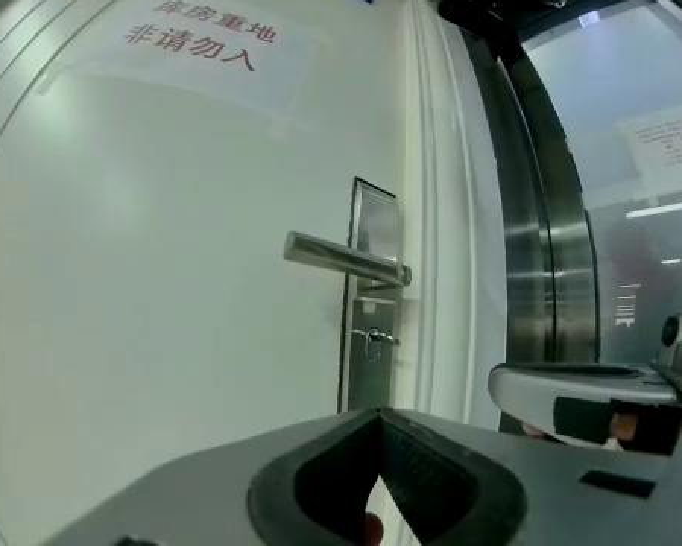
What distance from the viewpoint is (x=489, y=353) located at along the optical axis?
0.36m

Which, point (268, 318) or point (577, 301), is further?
point (577, 301)

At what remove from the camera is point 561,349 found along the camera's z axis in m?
0.36

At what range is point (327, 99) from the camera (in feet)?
0.93

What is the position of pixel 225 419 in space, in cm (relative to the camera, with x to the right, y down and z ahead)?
(-11.0, 13.0, 17.7)

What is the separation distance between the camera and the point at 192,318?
181 mm

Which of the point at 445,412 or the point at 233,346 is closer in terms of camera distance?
the point at 233,346

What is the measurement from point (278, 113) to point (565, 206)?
0.65 metres

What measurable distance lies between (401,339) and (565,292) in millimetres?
456

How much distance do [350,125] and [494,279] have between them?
0.38m

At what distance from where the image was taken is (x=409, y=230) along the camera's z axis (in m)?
0.31

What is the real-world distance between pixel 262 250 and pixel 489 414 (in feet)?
1.56

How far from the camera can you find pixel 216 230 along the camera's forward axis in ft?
0.66

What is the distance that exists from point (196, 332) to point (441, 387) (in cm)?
28.6

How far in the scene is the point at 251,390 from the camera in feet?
0.64

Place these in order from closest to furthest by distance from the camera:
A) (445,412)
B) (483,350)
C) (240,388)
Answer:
(240,388), (445,412), (483,350)

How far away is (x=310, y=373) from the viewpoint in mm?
224

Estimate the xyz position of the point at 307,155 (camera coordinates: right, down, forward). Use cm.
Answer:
(-4.1, -13.7, 25.9)

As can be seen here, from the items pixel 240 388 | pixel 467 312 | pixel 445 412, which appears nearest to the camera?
pixel 240 388

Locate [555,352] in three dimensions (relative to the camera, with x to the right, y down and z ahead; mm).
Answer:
(488, 171, 371)

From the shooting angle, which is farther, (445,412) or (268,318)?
(445,412)

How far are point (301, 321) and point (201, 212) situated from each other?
0.464 ft

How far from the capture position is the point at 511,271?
424 mm
